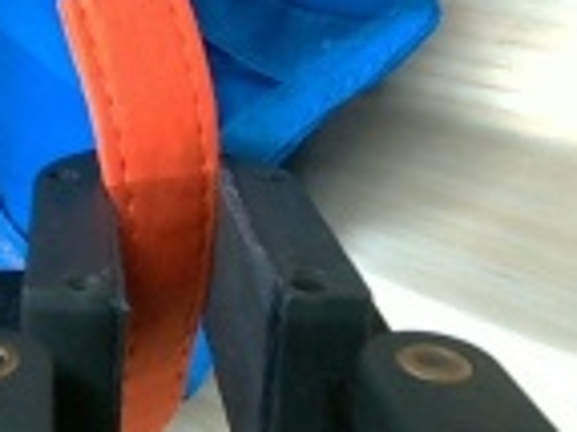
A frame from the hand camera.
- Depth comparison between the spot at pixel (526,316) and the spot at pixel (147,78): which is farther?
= spot at pixel (526,316)
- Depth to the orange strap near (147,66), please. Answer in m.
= 0.099
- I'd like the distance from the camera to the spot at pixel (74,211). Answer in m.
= 0.092
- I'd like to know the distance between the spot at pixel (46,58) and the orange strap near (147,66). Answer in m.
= 0.081
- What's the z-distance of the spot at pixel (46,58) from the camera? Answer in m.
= 0.172
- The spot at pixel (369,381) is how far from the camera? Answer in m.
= 0.076
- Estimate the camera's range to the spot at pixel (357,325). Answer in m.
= 0.080
